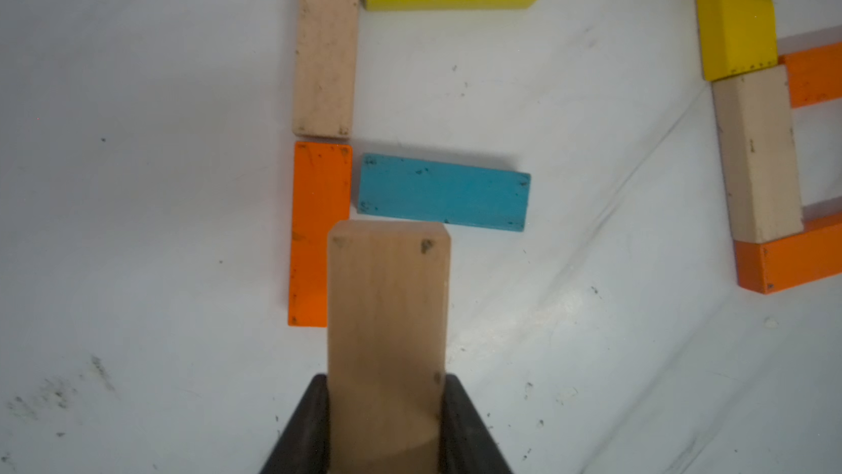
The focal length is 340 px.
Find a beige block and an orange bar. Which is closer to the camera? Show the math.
Beige block: pixel (386, 327), depth ≈ 7.4 cm
Orange bar: pixel (311, 233), depth ≈ 17.0 cm
Compare the depths: 7.4 < 17.0
Closer: beige block
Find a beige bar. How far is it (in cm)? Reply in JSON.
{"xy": [327, 36], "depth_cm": 16.3}
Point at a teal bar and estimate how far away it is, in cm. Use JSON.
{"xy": [443, 191], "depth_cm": 17.3}
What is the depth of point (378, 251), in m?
0.07
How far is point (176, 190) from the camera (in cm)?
17.8
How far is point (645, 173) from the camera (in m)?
0.20
